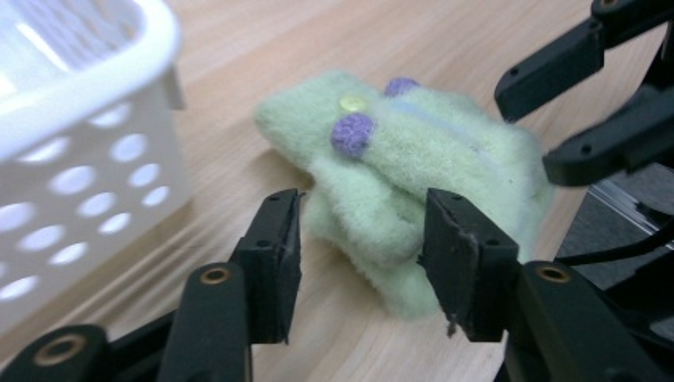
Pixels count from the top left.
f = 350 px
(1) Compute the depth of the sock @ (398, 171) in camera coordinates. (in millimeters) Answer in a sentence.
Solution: From the lens, the sock @ (398, 171) is about 115mm away.
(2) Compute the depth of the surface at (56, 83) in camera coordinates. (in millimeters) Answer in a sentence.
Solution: From the lens, the surface at (56, 83) is about 63mm away.
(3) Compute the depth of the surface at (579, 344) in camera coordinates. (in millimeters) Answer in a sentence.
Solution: From the lens, the surface at (579, 344) is about 49mm away.
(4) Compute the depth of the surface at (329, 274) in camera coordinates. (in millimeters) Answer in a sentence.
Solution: From the lens, the surface at (329, 274) is about 139mm away.
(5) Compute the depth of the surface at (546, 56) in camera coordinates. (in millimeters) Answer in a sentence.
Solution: From the lens, the surface at (546, 56) is about 125mm away.
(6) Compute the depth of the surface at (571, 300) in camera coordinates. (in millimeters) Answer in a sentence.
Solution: From the lens, the surface at (571, 300) is about 58mm away.
